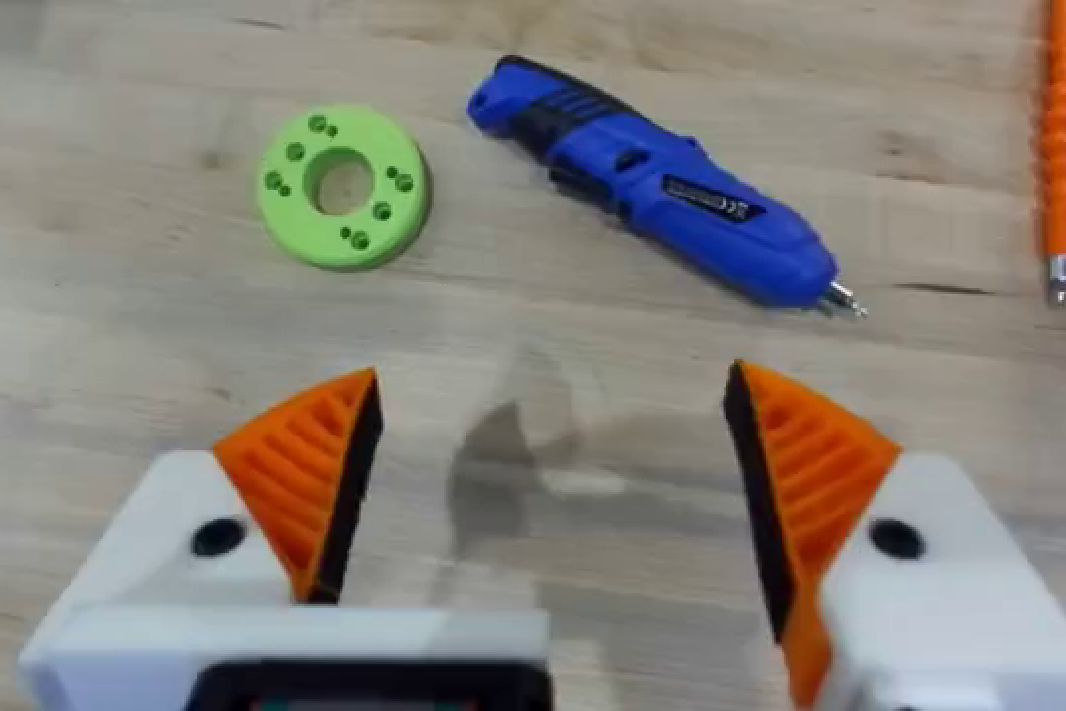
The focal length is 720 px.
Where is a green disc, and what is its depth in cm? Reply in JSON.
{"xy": [338, 135], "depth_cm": 38.3}
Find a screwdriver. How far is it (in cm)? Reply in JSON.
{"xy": [636, 168], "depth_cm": 35.6}
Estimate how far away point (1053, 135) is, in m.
0.385
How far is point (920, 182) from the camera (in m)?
0.393
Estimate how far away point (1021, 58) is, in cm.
40.2
